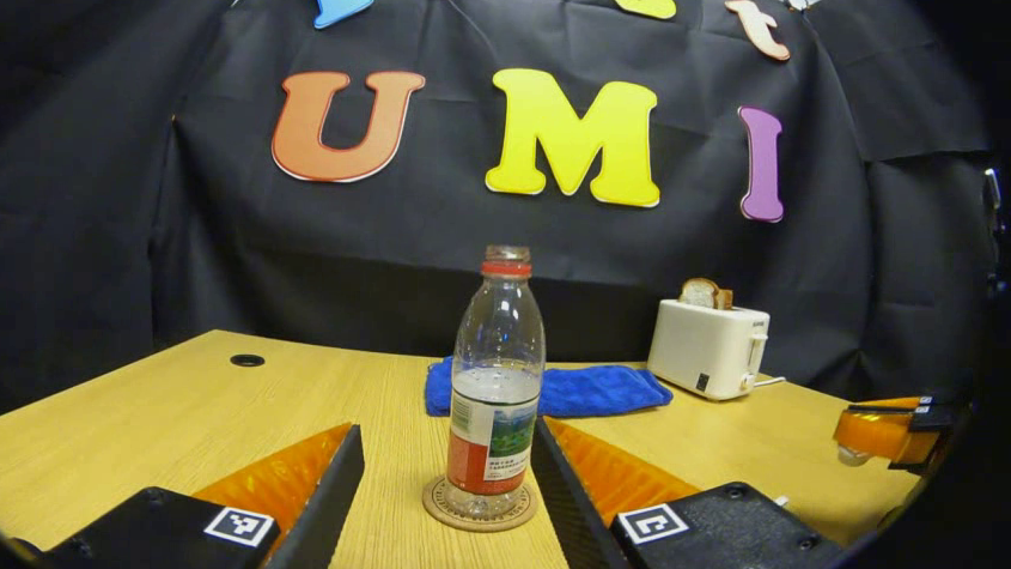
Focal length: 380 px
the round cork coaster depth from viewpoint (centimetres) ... 21.6
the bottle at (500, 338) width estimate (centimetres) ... 5.0
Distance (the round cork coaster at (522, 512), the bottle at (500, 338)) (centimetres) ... 15.9
